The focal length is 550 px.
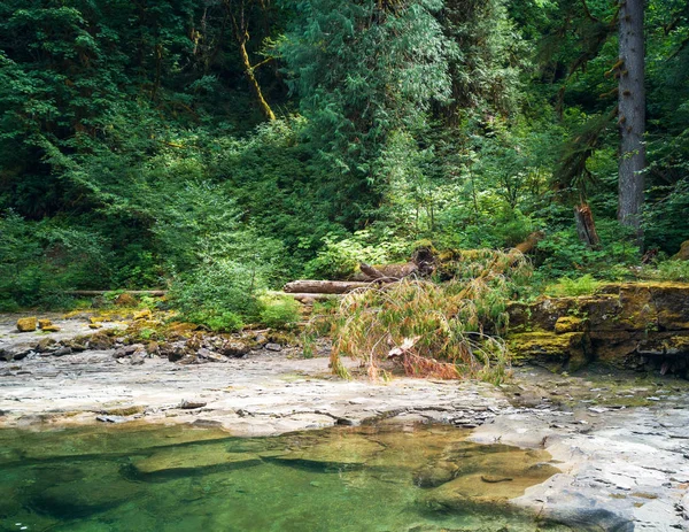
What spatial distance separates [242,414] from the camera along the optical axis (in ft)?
17.3

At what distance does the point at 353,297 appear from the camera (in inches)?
298

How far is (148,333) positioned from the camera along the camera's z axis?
9.73 metres

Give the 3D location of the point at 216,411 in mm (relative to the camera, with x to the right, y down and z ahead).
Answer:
(-1247, 1420, 5352)

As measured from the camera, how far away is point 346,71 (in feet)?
51.5

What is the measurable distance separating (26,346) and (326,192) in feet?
30.1

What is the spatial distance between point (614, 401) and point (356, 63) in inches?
491

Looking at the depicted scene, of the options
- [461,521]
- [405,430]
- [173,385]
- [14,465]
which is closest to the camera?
[461,521]

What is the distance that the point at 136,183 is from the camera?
662 inches

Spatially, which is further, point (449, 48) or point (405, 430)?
point (449, 48)

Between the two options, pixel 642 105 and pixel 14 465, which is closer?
pixel 14 465

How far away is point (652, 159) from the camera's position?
41.9 ft

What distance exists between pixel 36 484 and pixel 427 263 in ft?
24.0

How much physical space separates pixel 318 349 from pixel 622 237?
584 centimetres

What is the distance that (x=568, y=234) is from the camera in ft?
33.9

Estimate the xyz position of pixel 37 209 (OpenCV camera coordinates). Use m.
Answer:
(-11.23, -2.06, 20.09)

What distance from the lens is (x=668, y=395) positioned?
584 cm

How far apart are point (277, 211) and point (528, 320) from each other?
36.4 ft

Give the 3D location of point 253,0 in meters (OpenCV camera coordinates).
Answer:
(-4.10, -11.92, 24.70)

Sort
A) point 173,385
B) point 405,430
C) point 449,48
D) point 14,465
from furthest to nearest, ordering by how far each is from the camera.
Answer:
1. point 449,48
2. point 173,385
3. point 405,430
4. point 14,465

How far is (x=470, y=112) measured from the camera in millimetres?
18250

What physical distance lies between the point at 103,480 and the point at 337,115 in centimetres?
1263

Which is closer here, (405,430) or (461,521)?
(461,521)
